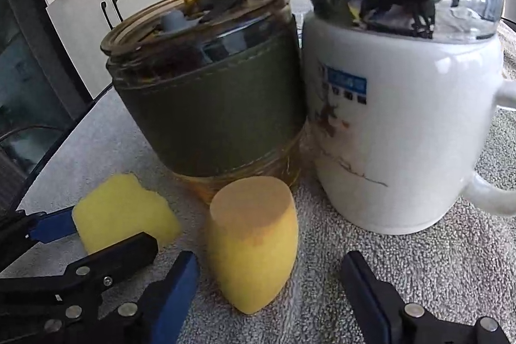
**Question:** Relative to the white lidded mug, is steering to the left a move toward or away from it?
**Answer:** Away from.

**Question:** Which direction, right or left, should a viewer glance to move from the yellow egg-shaped sponge over to the white lidded mug in this picture?
**Answer:** Right.

